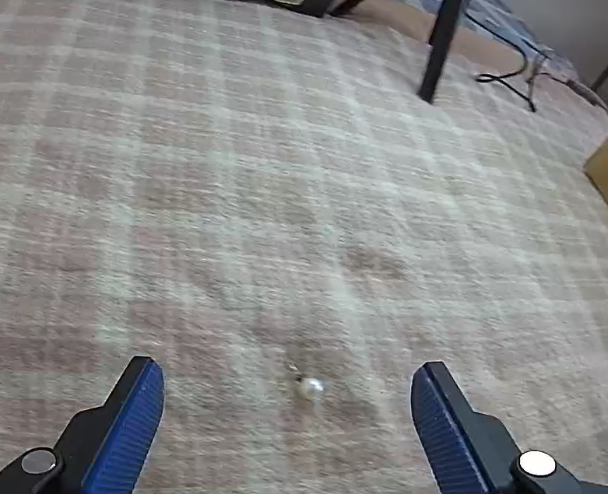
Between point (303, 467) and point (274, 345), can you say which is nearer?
point (303, 467)

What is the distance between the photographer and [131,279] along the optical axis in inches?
6.94

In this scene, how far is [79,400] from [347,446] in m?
0.098

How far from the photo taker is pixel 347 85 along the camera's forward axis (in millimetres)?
338

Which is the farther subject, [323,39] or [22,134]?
[323,39]

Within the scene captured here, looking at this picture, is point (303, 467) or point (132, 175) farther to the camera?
point (132, 175)

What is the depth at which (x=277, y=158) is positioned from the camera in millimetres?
254

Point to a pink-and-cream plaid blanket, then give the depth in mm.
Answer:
(128, 191), 202 mm

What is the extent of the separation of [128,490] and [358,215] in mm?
192

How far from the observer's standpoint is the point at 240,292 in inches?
7.63

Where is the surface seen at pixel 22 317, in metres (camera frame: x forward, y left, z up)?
(0.148, 0.099, -0.025)

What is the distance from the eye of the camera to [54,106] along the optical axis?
214 millimetres

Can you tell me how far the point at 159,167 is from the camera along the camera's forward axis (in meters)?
0.218

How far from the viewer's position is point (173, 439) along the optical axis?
14.7 centimetres

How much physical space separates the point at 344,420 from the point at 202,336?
0.063 metres

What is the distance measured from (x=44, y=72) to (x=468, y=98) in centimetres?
35.6

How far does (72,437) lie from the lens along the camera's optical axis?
0.252 feet

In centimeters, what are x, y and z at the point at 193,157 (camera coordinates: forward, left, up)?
(23.0, 5.4, 4.4)
